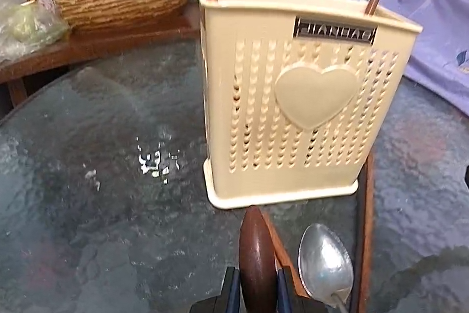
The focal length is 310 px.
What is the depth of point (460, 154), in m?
0.35
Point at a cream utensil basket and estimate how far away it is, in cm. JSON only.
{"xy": [304, 75], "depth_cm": 17.1}
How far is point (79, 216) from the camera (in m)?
0.22
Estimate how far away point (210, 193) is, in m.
0.25
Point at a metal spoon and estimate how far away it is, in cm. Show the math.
Pixel: (323, 260)
Edges: (300, 277), (353, 276)
Size in pixels = sqrt((353 - 300)**2 + (277 - 276)**2) = 53 px
Real size ~ 3.7 cm
Distance from the camera = focal length * real size / size in pixels = 310 * 3.7 / 53 = 21.6 cm
